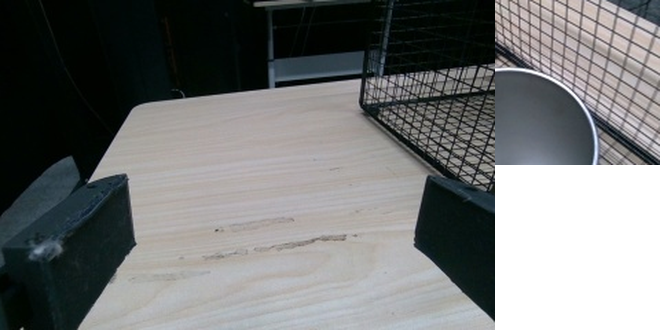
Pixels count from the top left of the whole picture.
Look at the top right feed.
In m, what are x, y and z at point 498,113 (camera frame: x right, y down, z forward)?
(-0.048, 0.019, 0.193)

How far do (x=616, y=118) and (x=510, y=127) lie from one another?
0.384ft

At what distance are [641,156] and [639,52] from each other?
0.12 m

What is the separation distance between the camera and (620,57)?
341 mm

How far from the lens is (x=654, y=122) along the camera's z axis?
0.977 ft

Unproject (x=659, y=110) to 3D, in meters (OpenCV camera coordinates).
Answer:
(0.068, 0.025, 0.306)

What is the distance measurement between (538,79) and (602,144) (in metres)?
0.13

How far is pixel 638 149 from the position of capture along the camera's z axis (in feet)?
0.90

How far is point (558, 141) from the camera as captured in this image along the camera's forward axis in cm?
20.2

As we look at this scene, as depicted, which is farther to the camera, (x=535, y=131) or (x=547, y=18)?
(x=547, y=18)

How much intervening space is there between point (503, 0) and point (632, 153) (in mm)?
232

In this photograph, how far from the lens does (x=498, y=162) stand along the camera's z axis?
234 millimetres

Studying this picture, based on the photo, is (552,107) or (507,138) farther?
(507,138)

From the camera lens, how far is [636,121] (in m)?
0.30

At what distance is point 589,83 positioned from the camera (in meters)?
0.29

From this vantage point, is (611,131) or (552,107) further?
(611,131)

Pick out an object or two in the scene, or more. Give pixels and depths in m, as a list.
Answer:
- cup (537, 122): 0.200 m

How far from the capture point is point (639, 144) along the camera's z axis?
0.28 metres
